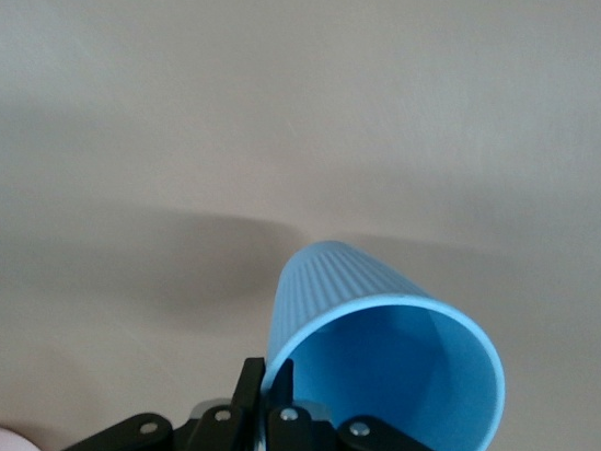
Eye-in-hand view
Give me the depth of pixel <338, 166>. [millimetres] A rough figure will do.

278

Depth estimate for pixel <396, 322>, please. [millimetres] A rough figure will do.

230

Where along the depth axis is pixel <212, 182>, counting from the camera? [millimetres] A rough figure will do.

270

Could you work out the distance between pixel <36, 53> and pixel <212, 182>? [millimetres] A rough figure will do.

122

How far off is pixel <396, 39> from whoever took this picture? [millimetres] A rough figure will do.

264

